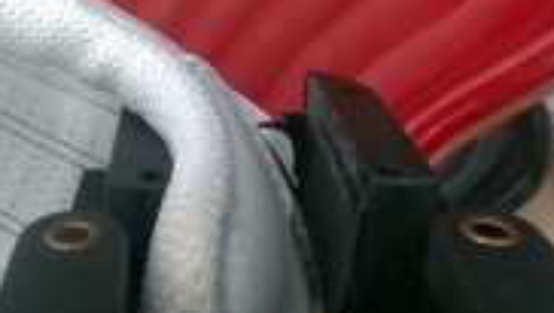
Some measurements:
Prompt: does the spot at pixel 74,220 exceed 0.11 m in distance from the camera
Response: no

Prompt: which of the spot at pixel 168,253 and the spot at pixel 452,92 does the camera see from farther away
Response: the spot at pixel 452,92

Prompt: Who is nearer to the camera, the spot at pixel 168,71 or the spot at pixel 257,77?
Response: the spot at pixel 168,71

Prompt: Tell me the distance from the viewpoint to the spot at pixel 305,147.
Response: 0.107 m

Prompt: Determine whether the spot at pixel 47,302 is located at a distance greater than 0.03 m from the camera.
Response: yes

Prompt: In the actual world, the spot at pixel 47,302 is how far from the spot at pixel 452,92?
Response: 0.169 m

Prompt: how far away is the spot at pixel 257,77 from the spot at pixel 305,147
Response: 0.102 m

